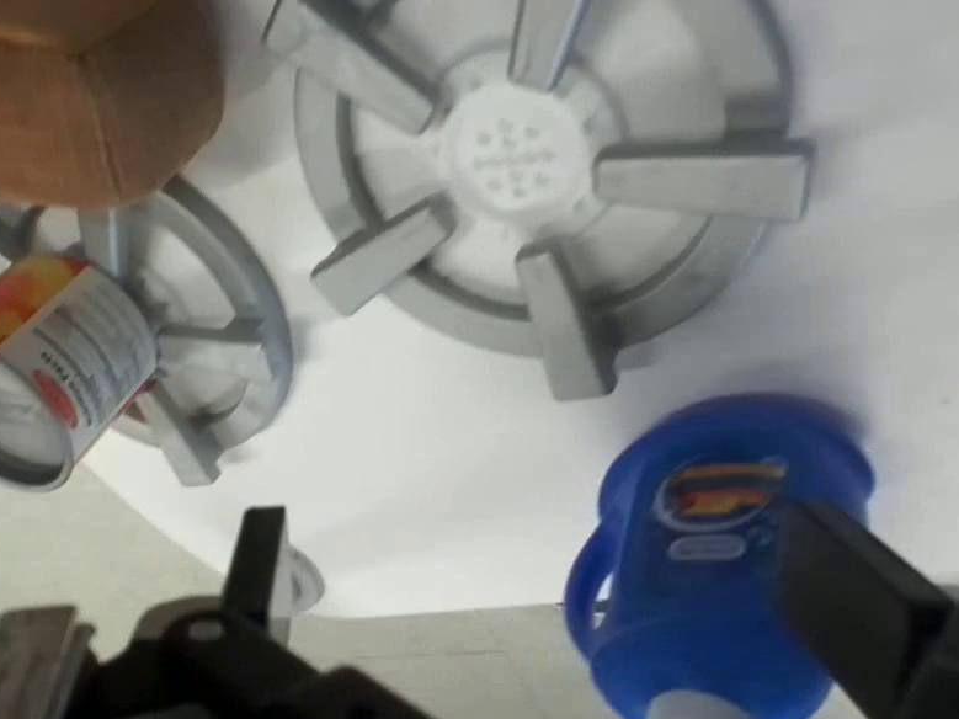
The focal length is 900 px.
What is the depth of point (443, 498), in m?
0.347
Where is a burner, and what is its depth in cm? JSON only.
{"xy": [517, 149], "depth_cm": 24.2}
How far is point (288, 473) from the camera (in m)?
0.375
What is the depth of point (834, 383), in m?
0.256
